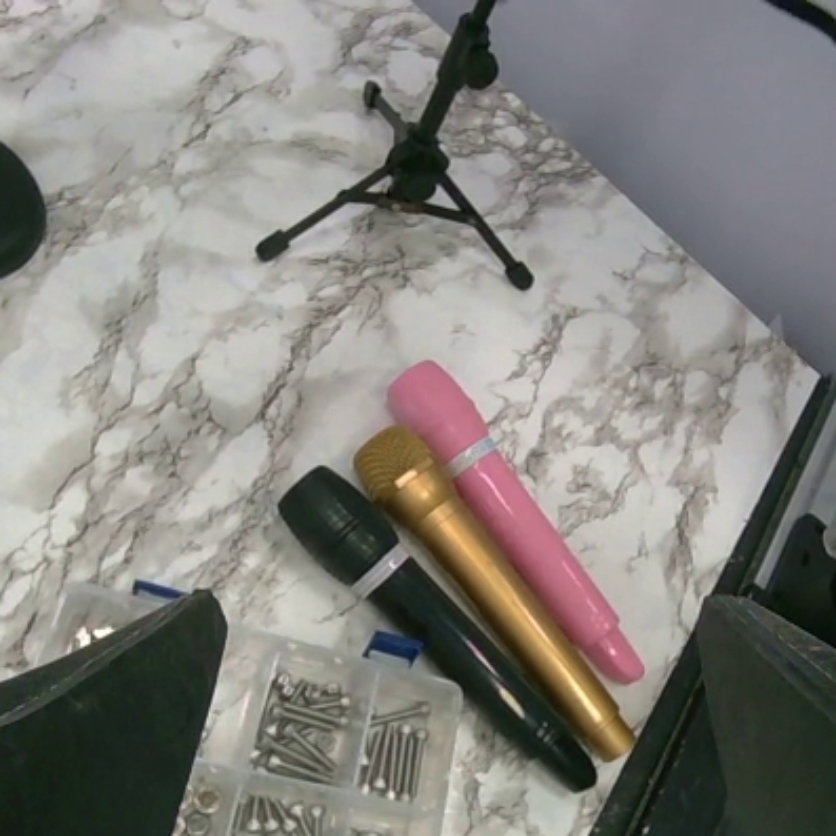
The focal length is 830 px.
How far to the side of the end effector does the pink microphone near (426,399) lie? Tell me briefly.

Should be 3.8 cm to the left.

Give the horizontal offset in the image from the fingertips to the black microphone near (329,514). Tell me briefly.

Close to 8.4 cm to the left.

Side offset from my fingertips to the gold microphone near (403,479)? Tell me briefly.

It's 4.8 cm to the left.

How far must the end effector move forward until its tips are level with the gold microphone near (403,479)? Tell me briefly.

23.1 cm along the approach axis.

